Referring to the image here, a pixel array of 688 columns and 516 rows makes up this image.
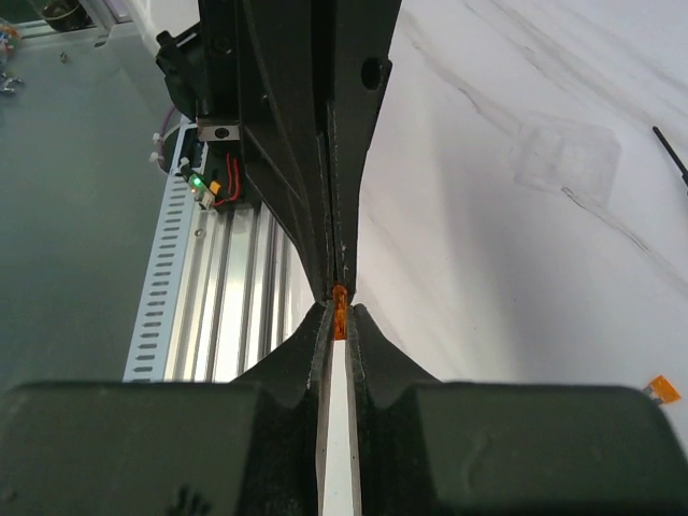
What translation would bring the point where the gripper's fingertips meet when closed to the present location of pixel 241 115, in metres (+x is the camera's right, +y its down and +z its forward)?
(-0.036, -0.075, 0.017)

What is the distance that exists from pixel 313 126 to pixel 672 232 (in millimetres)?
390

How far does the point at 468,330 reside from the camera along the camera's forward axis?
364 mm

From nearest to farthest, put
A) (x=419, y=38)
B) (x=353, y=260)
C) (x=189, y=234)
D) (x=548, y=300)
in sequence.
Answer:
1. (x=353, y=260)
2. (x=548, y=300)
3. (x=189, y=234)
4. (x=419, y=38)

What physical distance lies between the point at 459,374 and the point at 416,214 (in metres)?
0.16

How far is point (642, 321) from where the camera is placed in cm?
34.6

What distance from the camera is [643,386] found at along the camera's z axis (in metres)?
0.32

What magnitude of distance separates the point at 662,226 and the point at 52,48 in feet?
2.98

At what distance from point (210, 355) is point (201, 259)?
10.6cm

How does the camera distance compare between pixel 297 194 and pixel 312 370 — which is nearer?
pixel 312 370

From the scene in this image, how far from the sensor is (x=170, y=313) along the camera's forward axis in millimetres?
412

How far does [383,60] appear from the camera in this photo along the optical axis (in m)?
0.14

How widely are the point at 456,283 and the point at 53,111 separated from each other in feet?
2.06

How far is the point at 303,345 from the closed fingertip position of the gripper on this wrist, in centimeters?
4.8

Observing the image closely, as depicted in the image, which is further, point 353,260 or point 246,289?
point 246,289

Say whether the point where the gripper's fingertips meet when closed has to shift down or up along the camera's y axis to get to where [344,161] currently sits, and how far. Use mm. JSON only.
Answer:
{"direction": "up", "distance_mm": 51}

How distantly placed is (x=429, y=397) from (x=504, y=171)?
44.6 centimetres

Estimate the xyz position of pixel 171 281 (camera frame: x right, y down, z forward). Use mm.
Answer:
(-180, 21, 431)

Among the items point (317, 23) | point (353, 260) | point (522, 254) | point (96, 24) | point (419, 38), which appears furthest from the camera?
point (96, 24)

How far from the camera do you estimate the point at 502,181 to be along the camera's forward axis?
43.2cm

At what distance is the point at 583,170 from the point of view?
42.4 centimetres

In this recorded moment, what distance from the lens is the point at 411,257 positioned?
15.95 inches

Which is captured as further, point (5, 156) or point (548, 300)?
point (5, 156)

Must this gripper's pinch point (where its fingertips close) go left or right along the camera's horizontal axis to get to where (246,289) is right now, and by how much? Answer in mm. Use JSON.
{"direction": "left", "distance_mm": 93}

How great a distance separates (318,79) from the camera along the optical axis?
0.14 meters

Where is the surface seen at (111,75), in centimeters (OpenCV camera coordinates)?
(-36.0, -28.2, 63.8)

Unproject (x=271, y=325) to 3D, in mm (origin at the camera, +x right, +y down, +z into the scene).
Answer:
(-70, 60, 393)
